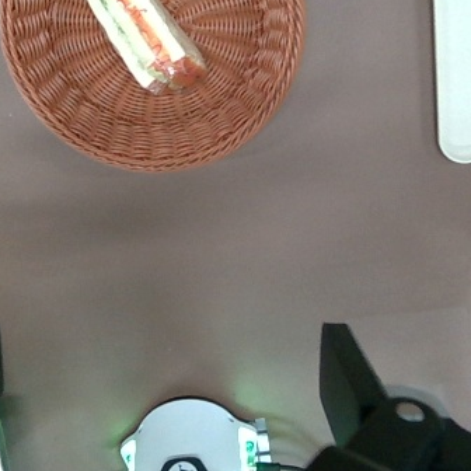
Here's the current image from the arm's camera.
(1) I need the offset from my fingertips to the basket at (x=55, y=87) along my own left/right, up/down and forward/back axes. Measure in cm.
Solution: left by 14.1, up by 5.7, forward by 41.6
